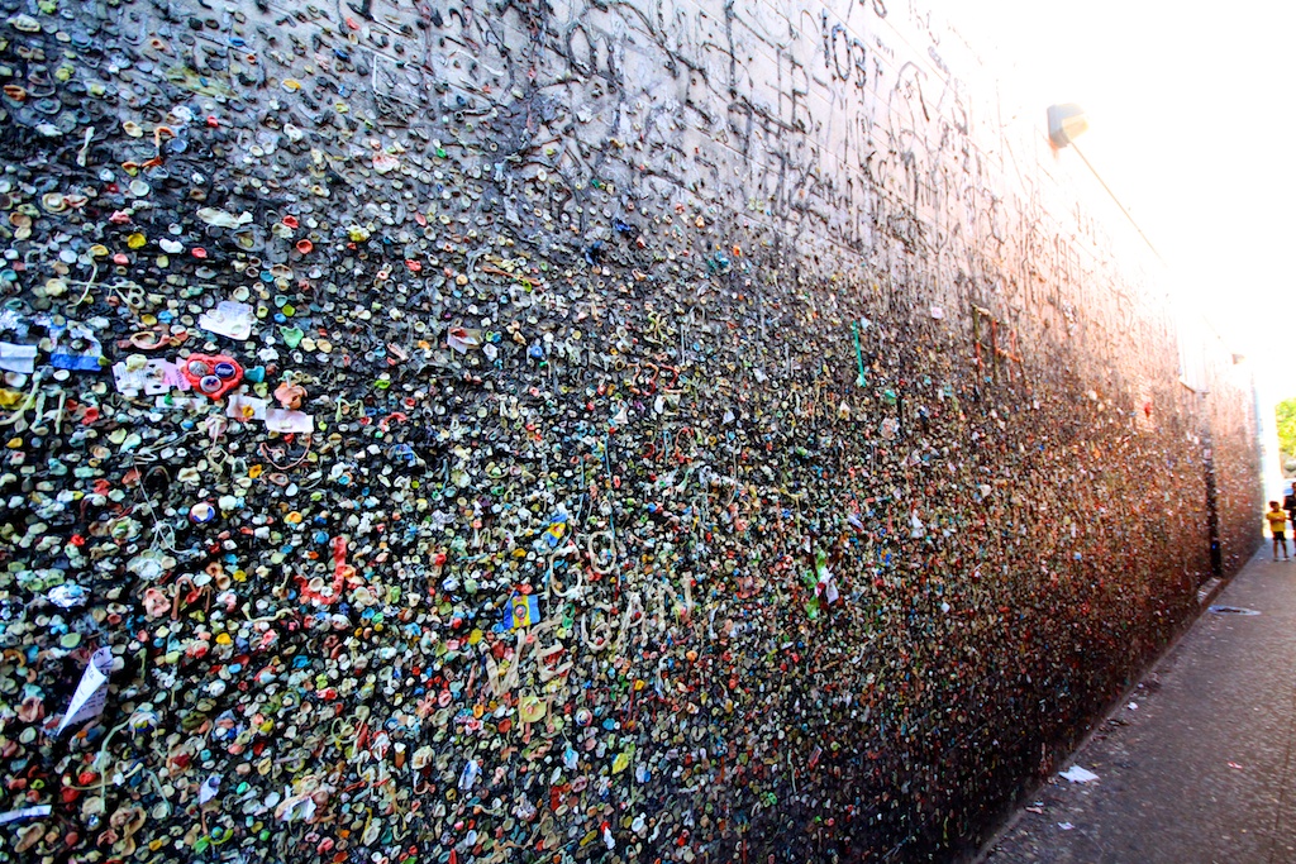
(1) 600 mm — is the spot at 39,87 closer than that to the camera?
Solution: no
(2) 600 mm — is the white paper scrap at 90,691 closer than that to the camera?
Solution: no
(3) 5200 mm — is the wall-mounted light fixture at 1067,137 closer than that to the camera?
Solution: yes
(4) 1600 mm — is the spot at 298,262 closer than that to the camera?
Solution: yes
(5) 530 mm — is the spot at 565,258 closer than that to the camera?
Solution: no
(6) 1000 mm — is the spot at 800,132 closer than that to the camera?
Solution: no
